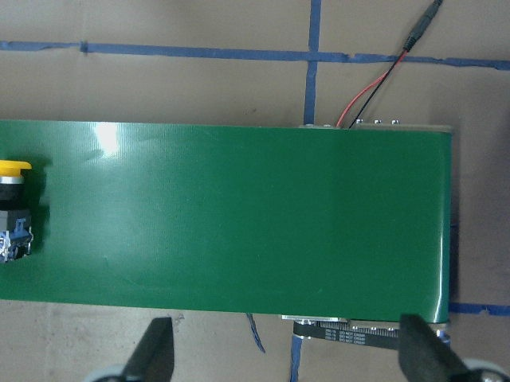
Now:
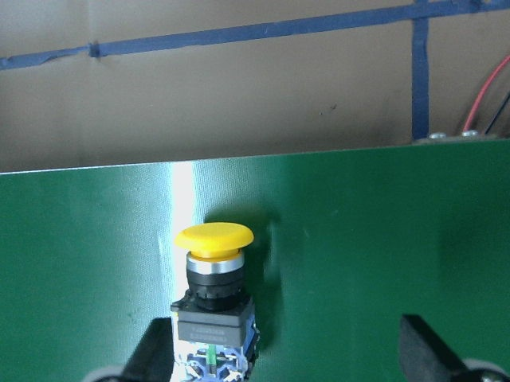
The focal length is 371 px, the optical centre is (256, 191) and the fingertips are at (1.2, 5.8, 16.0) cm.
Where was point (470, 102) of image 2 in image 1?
[339, 115]
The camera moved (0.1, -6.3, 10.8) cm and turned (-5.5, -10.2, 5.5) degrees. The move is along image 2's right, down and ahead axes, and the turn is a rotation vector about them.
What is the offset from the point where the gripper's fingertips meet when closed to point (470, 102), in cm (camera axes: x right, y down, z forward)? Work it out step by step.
Same point in image 1: (339, 115)
Lens distortion: small
Without the rotation = (339, 115) rotated by (5.5, 10.2, -5.5) degrees = (405, 60)
Shift in x = 405 − 470 = -65 px
Pixels from centre = 405 − 256 = 149 px
Depth = (focal length × move right − pixels from centre × move ahead) ÷ shift = (371 × 0.1 − 149 × 10.8) ÷ (-65) = (37.1 − 1609.2) ÷ (-65) = -1572.1 ÷ (-65) = 24.2 cm
Right of the camera = (x − centre x) × depth ÷ focal length = (470 − 256) × 24.2 ÷ 371 = 14.0 cm
Down from the camera = (y − centre y) × depth ÷ focal length = (102 − 191) × 24.2 ÷ 371 = -5.8 cm
Offset = (right, down, depth) − fingertips = (14.0, -5.8, 24.2) − (1.2, 5.8, 16.0) = (12.8, -11.6, 8.2) cm
Between the fingers? no
